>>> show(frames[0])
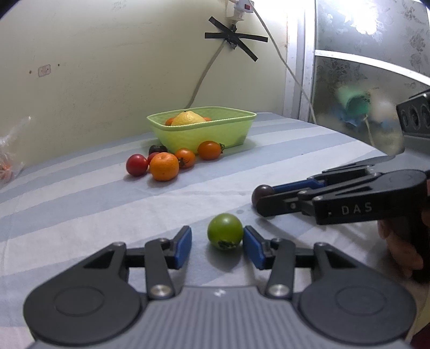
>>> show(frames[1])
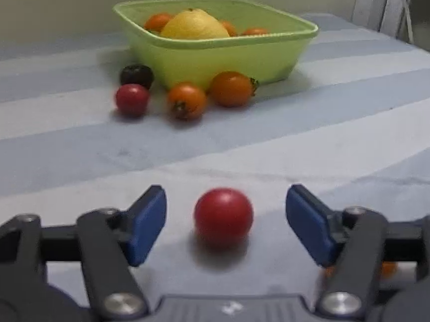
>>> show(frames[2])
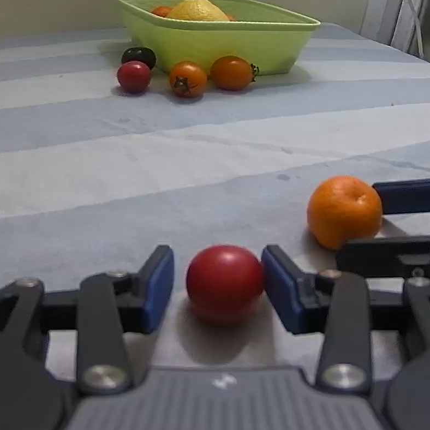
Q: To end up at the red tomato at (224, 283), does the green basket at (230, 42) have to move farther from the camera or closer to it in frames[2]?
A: closer
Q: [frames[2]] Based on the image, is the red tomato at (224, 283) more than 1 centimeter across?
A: Yes
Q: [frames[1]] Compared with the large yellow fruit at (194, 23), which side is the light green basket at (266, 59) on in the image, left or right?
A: right
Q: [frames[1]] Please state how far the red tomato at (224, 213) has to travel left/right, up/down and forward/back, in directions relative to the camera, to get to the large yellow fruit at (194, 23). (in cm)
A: 3.0 left / 12.6 up / 15.0 forward
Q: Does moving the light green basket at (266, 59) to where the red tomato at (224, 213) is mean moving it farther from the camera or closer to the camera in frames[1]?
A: closer
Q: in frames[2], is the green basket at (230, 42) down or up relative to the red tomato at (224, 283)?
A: up
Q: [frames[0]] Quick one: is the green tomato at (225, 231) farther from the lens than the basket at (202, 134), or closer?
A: closer
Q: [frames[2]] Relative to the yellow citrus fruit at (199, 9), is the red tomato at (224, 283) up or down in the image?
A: down
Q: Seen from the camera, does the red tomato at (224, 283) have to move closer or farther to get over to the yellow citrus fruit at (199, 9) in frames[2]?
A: farther
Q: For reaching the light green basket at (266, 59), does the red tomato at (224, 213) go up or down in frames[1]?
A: up
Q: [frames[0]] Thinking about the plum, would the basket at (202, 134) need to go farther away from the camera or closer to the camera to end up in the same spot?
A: closer
